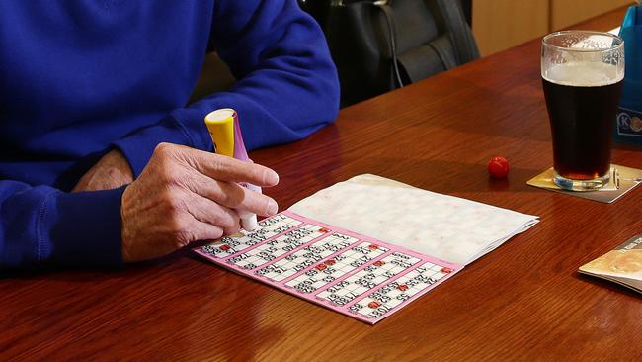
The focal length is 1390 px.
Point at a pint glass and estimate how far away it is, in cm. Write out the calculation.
Position in the image: (581, 104)
Edges: (581, 189), (583, 31)
Span in pixels = √((583 - 581)² + (189 - 31)²) = 158 px
Actual span ≈ 14.9 cm
Depth = focal length × actual span / span in pixels = 1390 × 14.9 / 158 = 131.1 cm
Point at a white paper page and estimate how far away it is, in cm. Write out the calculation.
Position in the image: (414, 217)
Edges: (293, 205), (524, 230)
Span in pixels = √((524 - 293)² + (230 - 205)²) = 232 px
Actual span ≈ 21.2 cm
Depth = focal length × actual span / span in pixels = 1390 × 21.2 / 232 = 127.0 cm
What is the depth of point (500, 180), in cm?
135.5
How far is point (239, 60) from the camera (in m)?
1.654
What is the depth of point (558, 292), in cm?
113.2
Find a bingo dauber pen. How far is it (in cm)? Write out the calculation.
Position in the image: (231, 148)
Edges: (219, 109), (254, 228)
Span in pixels = √((254 - 219)² + (228 - 109)²) = 124 px
Actual span ≈ 11.0 cm
Depth = focal length × actual span / span in pixels = 1390 × 11.0 / 124 = 123.3 cm
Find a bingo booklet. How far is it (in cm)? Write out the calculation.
Position in the image: (331, 266)
Edges: (197, 248), (447, 278)
Span in pixels = √((447 - 197)² + (278 - 248)²) = 252 px
Actual span ≈ 21.6 cm
Depth = focal length × actual span / span in pixels = 1390 × 21.6 / 252 = 119.1 cm
